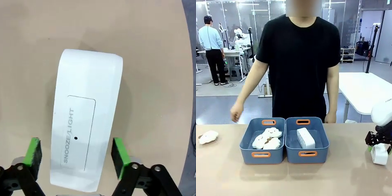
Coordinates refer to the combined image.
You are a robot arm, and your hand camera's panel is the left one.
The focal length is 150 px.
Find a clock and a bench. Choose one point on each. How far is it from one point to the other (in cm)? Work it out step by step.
Clock: pixel (88, 91), depth ≈ 10.7 cm
Bench: pixel (6, 82), depth ≈ 17.7 cm
Difference across the image ≈ 11.1 cm
Depth difference = 17.7 - 10.7 = 7.0 cm
Straight-line distance = sqrt(difference across the image^2 + depth difference^2) = sqrt(11.1^2 + 7.0^2) = 13.1 cm
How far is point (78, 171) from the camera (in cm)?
12.3
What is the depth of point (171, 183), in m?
0.077
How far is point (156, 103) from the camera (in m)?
0.182
